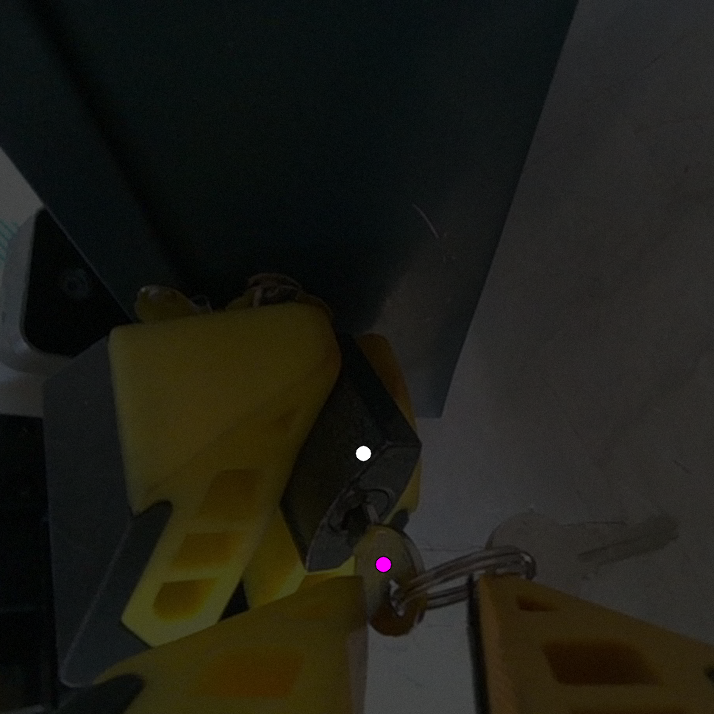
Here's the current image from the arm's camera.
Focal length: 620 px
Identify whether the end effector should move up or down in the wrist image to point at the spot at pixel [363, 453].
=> Up, in its own frame.
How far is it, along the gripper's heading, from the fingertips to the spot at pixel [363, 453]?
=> 1.1 cm ahead.
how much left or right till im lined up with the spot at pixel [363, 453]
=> Roughly 0.9 cm to the left for the spot at pixel [363, 453].
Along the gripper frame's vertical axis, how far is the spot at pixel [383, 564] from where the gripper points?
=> About 0.5 cm up.
